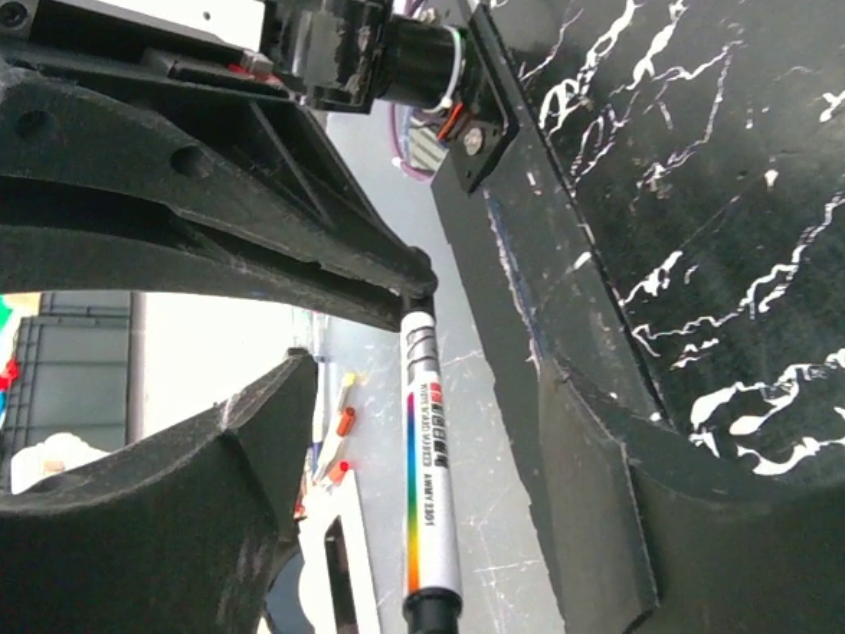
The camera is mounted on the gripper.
The distance from the gripper fingertips to the marker seen at (431, 546) is what?
4.2 cm, roughly.
